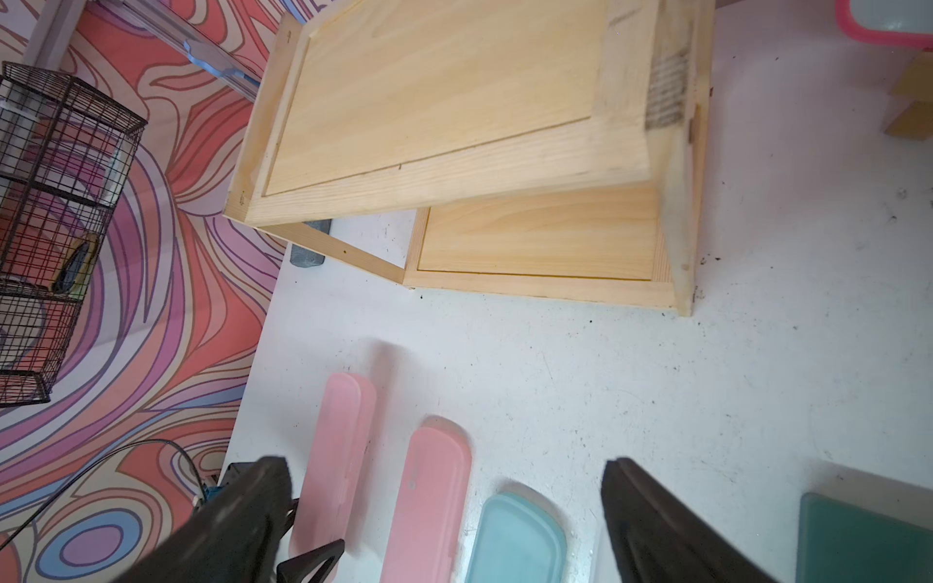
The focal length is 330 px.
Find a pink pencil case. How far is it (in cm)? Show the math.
Position in the image: (348, 403)
Edge pixels: (308, 461), (359, 473)
Size in pixels = √((359 - 308)² + (473 - 461)²) = 52 px
Physical size ≈ 6.6 cm
Depth = focal length · physical size / size in pixels = 330 · 6.6 / 52 = 41.9 cm
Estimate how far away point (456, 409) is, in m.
0.362
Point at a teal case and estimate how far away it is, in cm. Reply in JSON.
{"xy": [520, 547], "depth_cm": 28.1}
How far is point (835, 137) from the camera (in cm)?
23.5
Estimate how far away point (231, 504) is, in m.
0.074
